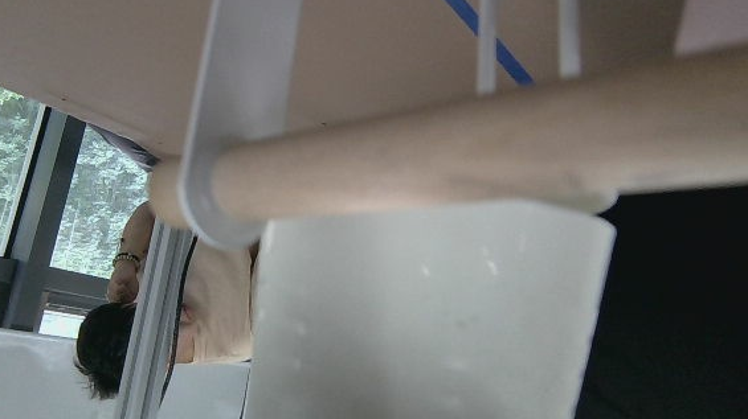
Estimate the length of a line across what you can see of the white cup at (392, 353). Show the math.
Real size ≈ 6.4 cm
Edges: (254, 353), (588, 353)
Size in the image = 588 − 254 = 334 px
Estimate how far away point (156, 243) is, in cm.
61.4
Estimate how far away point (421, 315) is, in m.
0.101
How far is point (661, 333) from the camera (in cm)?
40.2
